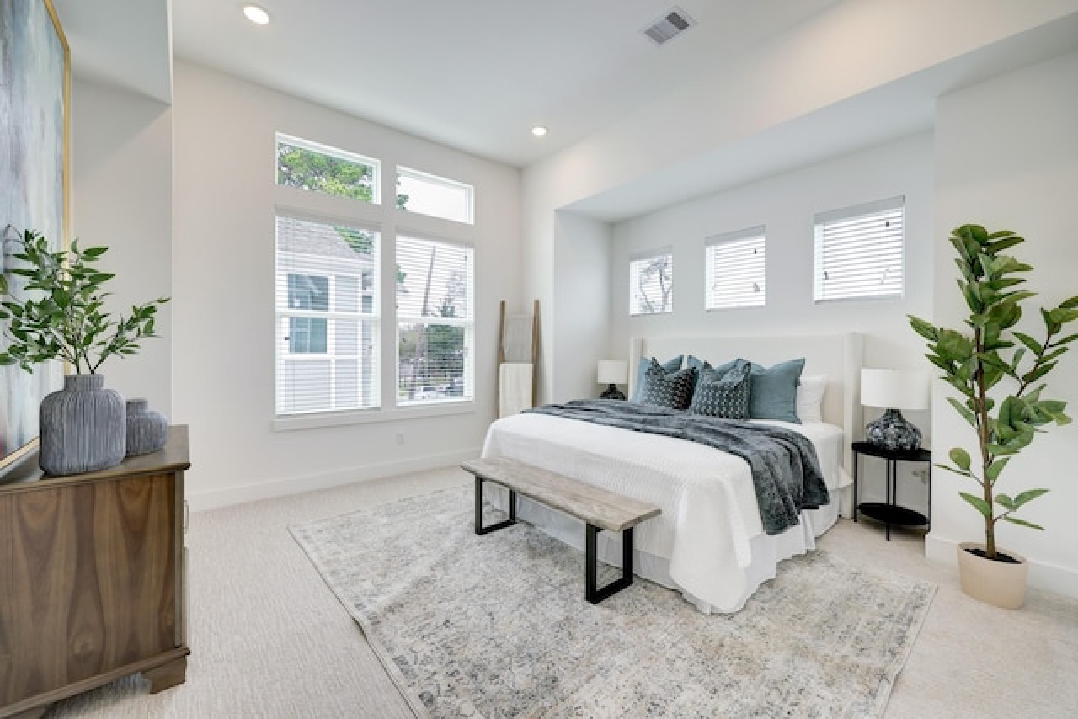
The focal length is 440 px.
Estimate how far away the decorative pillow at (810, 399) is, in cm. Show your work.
Edge pixels: (811, 375), (806, 423)
True size ≈ 36.7 cm
Size in pixels = sqrt((811 - 806)^2 + (423 - 375)^2) = 48 px
Depth = focal length * true size / size in pixels = 440 * 36.7 / 48 = 336.4 cm
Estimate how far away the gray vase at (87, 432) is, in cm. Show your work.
Edge pixels: (83, 374), (83, 474)
True size ≈ 31.9 cm
Size in pixels = 474 - 374 = 100 px
Depth = focal length * true size / size in pixels = 440 * 31.9 / 100 = 140.4 cm
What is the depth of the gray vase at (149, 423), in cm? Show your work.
Edge pixels: (141, 398), (141, 456)
True size ≈ 22.5 cm
Size in pixels = 456 - 398 = 58 px
Depth = focal length * true size / size in pixels = 440 * 22.5 / 58 = 170.7 cm
